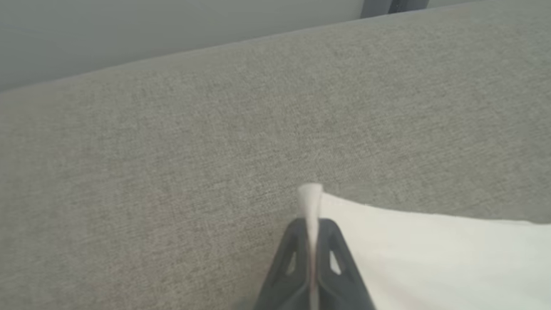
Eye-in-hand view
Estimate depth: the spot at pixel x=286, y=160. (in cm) 14.4
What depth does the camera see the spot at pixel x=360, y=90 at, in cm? 17.1
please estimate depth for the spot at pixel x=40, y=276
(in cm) 11.5
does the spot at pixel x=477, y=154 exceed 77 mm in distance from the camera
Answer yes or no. Yes
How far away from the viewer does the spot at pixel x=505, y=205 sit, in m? 0.134
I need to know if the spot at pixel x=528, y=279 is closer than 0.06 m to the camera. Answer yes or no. No
